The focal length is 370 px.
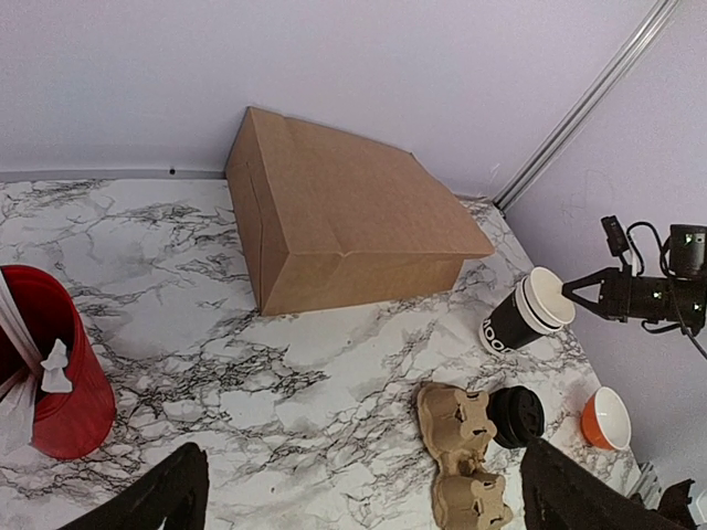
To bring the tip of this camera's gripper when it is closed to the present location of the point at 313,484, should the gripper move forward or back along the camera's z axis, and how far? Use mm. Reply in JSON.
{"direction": "forward", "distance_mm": 235}

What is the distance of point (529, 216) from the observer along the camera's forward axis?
33.56 inches

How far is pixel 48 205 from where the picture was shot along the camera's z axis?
1.186ft

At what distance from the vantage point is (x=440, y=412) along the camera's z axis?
1.335ft

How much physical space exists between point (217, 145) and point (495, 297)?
20.68 inches

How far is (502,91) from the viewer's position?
0.60 metres

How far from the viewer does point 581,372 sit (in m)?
0.62

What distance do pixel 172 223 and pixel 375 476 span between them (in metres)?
0.39

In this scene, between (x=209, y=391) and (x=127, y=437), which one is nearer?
(x=127, y=437)

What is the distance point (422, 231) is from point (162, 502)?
1.364ft

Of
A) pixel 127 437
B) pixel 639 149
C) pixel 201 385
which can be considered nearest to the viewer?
pixel 127 437

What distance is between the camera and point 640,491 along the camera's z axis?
1.640 ft

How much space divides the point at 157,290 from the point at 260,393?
6.42 inches

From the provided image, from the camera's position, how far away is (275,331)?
0.42 m

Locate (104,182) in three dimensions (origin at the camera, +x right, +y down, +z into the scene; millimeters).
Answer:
(-354, -124, 423)

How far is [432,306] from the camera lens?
21.75 inches

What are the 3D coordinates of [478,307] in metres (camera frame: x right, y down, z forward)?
(0.197, 0.059, 0.599)

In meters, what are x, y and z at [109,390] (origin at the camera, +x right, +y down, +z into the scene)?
(-0.225, 0.106, 0.272)

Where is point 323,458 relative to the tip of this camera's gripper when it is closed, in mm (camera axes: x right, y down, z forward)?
(-39, 138, 256)

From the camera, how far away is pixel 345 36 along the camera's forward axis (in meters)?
0.43

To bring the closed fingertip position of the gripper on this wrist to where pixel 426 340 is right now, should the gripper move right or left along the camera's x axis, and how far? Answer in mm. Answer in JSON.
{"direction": "right", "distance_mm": 91}

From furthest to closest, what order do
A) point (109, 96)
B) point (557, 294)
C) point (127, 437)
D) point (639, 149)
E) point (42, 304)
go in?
point (639, 149), point (557, 294), point (109, 96), point (127, 437), point (42, 304)

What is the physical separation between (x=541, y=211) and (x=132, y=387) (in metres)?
0.88

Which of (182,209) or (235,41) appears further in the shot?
(182,209)

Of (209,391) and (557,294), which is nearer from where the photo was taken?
(209,391)

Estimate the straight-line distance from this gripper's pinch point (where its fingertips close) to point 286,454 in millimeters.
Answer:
284

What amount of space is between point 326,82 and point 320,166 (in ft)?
0.46
